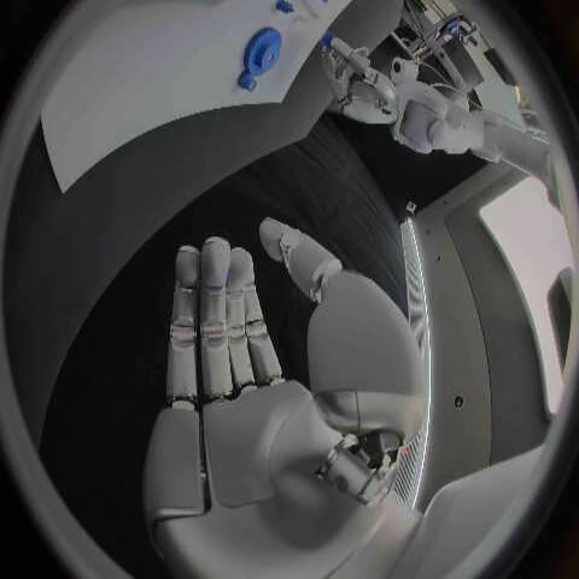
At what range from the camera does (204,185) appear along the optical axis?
0.937 feet

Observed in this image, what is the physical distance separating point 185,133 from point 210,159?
99mm

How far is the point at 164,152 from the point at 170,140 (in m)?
0.014

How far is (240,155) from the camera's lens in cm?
32.8

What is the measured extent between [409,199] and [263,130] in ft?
10.577

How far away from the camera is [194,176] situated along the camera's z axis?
23.7cm

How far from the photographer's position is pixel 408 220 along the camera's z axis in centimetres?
250.3

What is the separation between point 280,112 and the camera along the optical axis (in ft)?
1.027

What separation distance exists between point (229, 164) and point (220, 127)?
0.125 meters

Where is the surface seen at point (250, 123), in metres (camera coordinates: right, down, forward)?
(-0.070, -0.266, 0.257)

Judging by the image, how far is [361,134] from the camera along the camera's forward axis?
6.471 ft

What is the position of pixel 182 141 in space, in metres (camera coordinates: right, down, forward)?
(-0.136, -0.156, 0.155)

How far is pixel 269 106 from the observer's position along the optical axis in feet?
0.847

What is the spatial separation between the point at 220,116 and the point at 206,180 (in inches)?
4.91

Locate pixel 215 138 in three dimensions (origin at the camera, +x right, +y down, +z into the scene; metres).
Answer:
(-0.115, -0.198, 0.208)

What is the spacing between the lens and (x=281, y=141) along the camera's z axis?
18.98 inches

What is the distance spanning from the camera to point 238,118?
0.216 m

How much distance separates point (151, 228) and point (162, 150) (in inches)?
4.70
